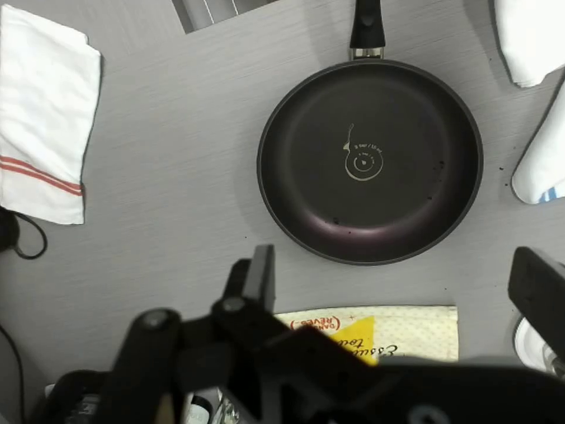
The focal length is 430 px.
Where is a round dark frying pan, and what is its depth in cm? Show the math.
Location: (371, 152)
Edge pixels: (305, 247), (434, 76)
Span in the image = √((434 − 305)² + (247 − 76)²) = 214 px
Physical span ≈ 31.4 cm
Depth = focal length × physical span / span in the image = 430 × 31.4 / 214 = 63.1 cm
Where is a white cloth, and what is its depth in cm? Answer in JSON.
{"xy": [49, 69], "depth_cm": 64.0}
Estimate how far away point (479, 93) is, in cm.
59.9
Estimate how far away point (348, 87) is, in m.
0.607
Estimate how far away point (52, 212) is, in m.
0.743
